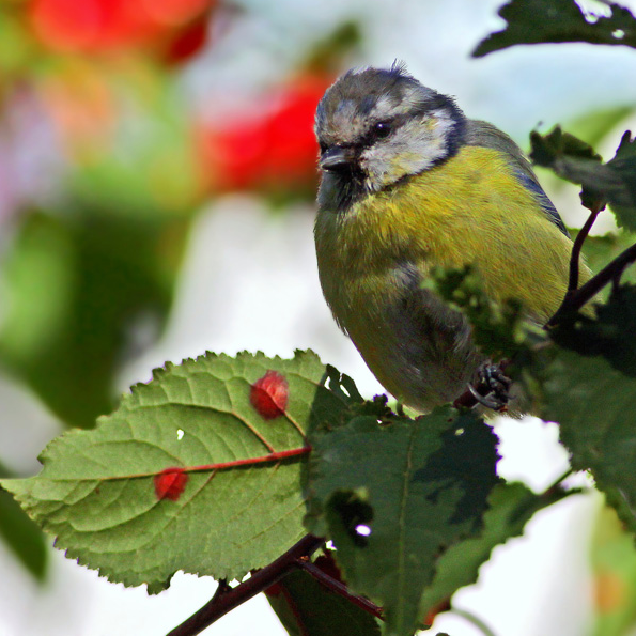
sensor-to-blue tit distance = 30 cm
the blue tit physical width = 5 cm
